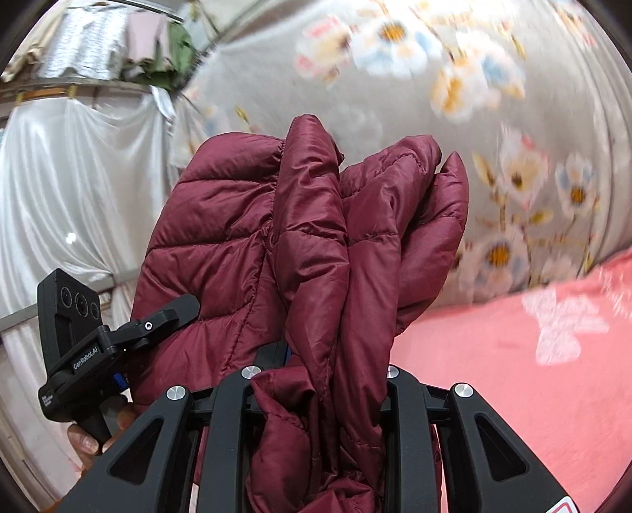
Query: How much distance separates the camera from the point at (491, 119)?
Result: It's about 0.38 m away.
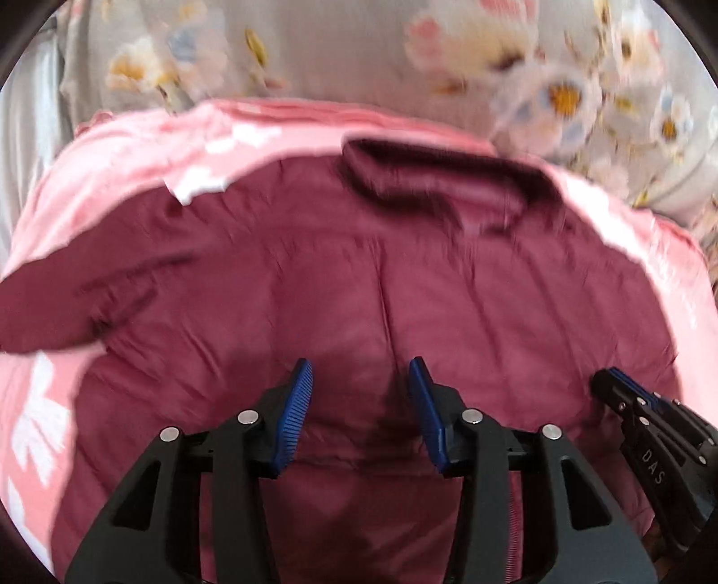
Query: How much distance separates the camera from the point at (219, 400)?
Result: It's about 0.12 m away.
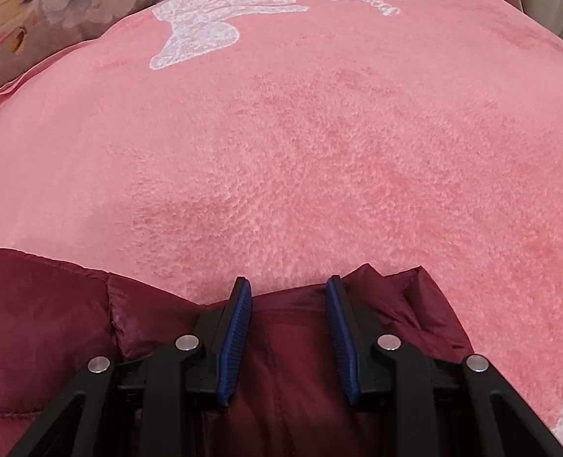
Query: How much distance separates the camera from the point at (232, 422)?
Result: It's about 0.09 m away.
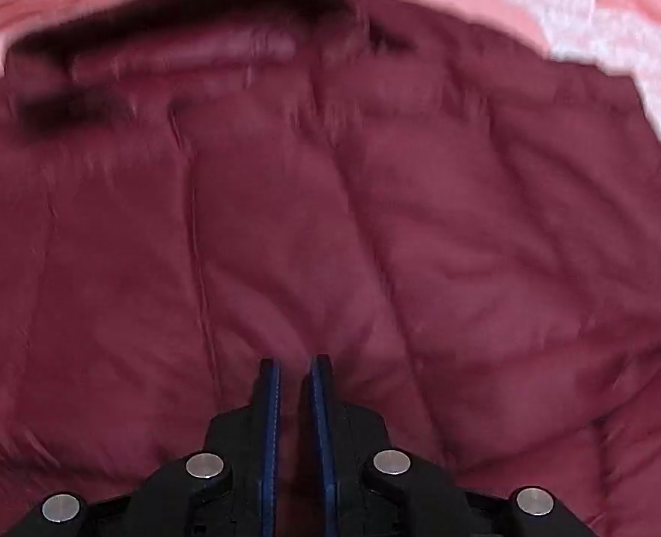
Query: How much distance separates the camera from the point at (513, 500)?
Result: It's about 0.07 m away.
